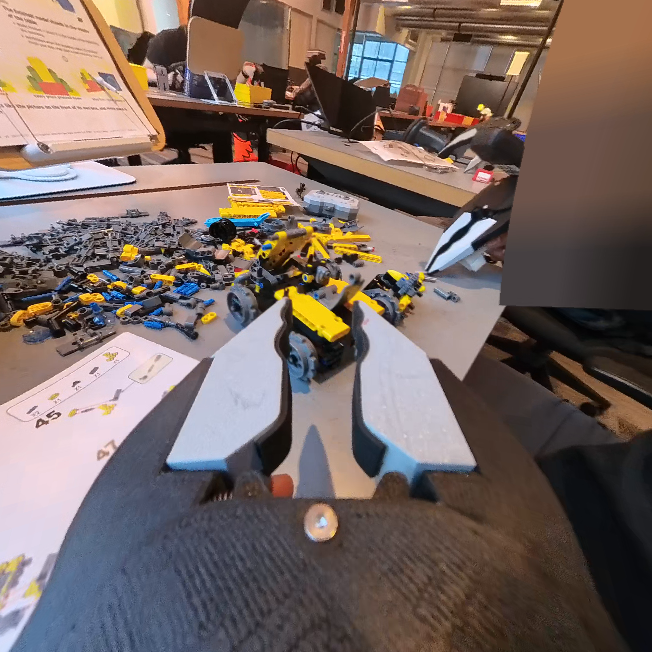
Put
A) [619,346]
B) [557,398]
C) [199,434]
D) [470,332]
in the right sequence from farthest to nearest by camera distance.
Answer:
[619,346]
[557,398]
[470,332]
[199,434]

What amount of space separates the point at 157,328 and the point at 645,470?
0.385 meters

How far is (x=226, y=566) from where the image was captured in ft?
0.145

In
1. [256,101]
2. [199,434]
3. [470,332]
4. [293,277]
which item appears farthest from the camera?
[256,101]

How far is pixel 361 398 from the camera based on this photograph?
7.9 cm

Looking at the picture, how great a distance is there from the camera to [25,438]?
0.156 m

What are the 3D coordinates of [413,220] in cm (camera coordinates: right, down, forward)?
(19.0, -22.9, 61.1)

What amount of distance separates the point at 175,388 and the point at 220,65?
2.286 m

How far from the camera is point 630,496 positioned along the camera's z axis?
18.5cm

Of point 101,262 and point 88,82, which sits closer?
point 101,262

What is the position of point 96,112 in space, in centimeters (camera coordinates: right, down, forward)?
(-35.1, -32.6, 42.6)

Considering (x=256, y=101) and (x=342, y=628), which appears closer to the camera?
(x=342, y=628)

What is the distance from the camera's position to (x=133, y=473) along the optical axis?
0.060 metres

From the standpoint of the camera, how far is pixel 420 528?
4.9 cm

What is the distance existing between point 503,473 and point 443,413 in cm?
1.8

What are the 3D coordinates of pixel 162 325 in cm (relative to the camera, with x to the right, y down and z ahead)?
(-14.4, 0.0, 24.4)

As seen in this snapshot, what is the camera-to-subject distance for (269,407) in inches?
3.00

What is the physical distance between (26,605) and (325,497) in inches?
5.10

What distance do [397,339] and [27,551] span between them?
18.2 centimetres

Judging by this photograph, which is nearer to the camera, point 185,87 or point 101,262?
point 101,262

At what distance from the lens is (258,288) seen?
26.9 cm

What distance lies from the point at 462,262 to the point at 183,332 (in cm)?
37.4

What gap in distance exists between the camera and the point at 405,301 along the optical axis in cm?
28.9
